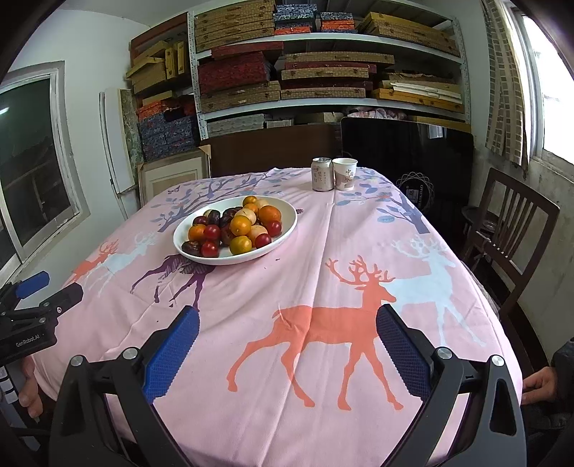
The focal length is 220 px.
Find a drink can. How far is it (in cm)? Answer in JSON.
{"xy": [321, 166], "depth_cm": 58.4}
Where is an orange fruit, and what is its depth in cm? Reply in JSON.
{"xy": [268, 213], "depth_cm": 43.4}
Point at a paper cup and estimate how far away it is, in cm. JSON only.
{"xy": [345, 167], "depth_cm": 56.7}
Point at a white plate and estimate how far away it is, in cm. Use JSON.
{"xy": [287, 211], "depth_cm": 46.7}
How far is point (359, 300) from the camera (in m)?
0.28
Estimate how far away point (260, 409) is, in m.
0.16
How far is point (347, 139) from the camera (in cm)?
116.5
